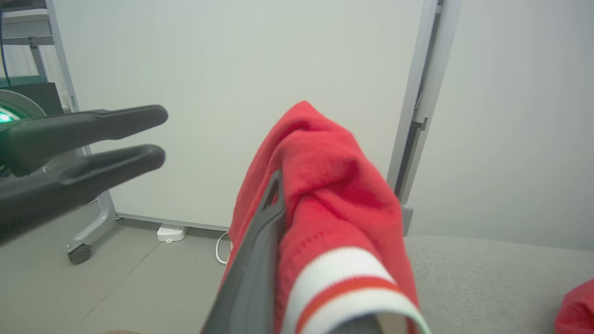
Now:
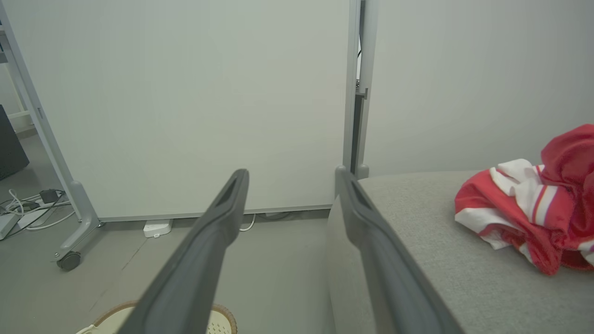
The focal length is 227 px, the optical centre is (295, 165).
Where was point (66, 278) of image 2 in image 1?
[72, 273]
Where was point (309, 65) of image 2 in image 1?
[359, 83]
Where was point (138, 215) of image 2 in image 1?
[153, 217]
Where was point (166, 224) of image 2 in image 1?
[180, 231]
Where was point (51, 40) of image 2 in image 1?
[90, 28]
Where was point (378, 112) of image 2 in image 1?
[435, 147]
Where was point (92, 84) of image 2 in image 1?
[125, 79]
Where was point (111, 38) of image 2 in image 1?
[149, 32]
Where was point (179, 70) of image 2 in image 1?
[214, 74]
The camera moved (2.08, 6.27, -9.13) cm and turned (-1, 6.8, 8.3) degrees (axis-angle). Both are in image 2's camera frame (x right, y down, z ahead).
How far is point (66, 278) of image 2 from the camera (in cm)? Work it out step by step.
In image 1: (72, 273)
Lens distortion: too large to triangulate
Depth by eye ≈ 69.1 cm
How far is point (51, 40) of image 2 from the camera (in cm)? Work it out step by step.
In image 1: (90, 28)
Lens distortion: too large to triangulate
Depth by eye ≈ 59.8 cm
